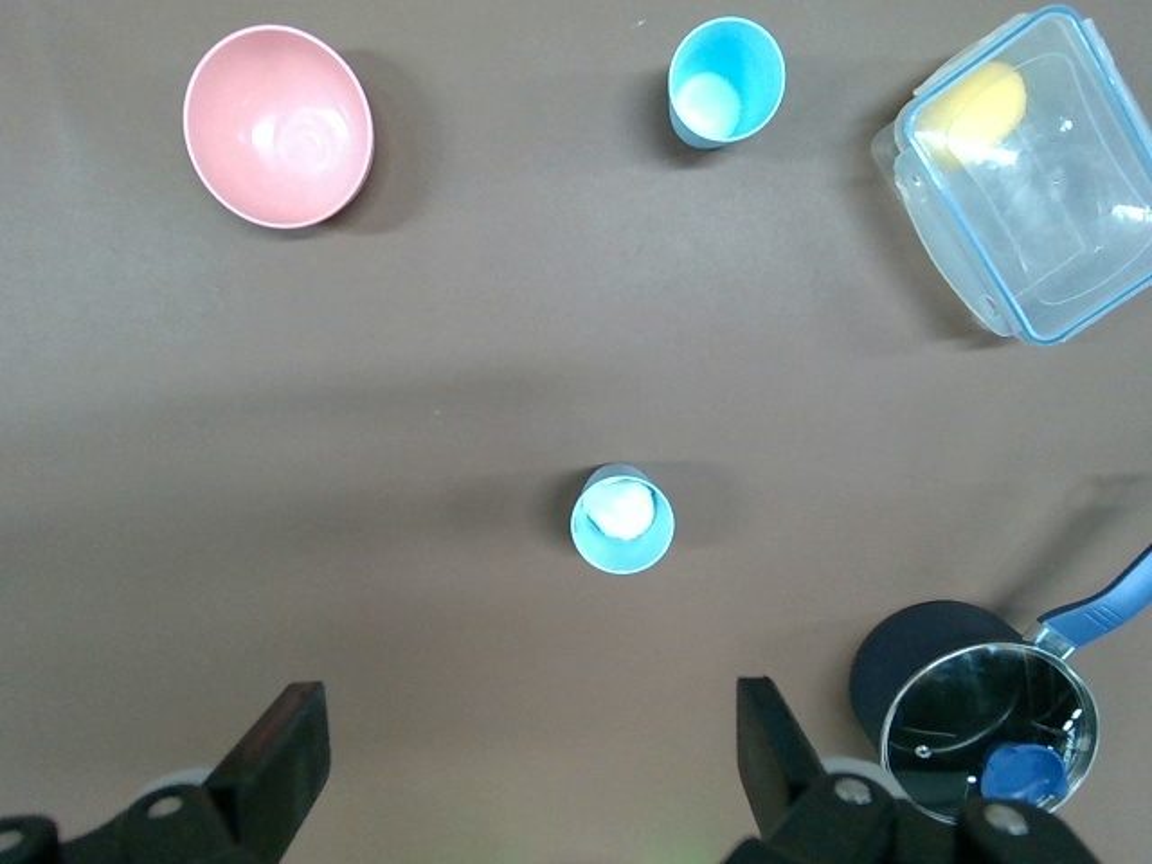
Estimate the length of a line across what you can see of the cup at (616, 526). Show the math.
Real span: about 8.2 cm
Opposite edges: (585, 558), (656, 486)
Span in pixels = sqrt((656 - 585)^2 + (558 - 486)^2) = 101 px
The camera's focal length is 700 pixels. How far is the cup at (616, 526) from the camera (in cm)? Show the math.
Distance from the camera = focal length * real span / span in pixels = 700 * 8.2 / 101 = 56.8 cm
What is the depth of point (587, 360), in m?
0.576
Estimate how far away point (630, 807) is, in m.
0.663
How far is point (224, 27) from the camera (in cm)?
52.9
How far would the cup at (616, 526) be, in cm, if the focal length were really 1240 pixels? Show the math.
Distance from the camera = focal length * real span / span in pixels = 1240 * 8.2 / 101 = 100.7 cm
